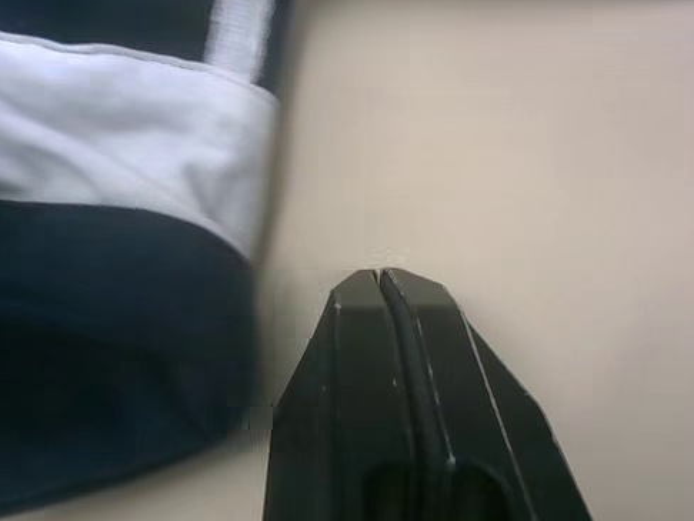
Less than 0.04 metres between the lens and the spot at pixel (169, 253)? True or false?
false
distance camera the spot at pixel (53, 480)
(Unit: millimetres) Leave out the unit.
89
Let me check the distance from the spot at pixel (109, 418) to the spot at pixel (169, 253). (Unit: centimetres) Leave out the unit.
3
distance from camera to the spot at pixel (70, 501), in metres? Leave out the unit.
0.10
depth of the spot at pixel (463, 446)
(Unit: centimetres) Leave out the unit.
6
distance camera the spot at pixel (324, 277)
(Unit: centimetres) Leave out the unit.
10
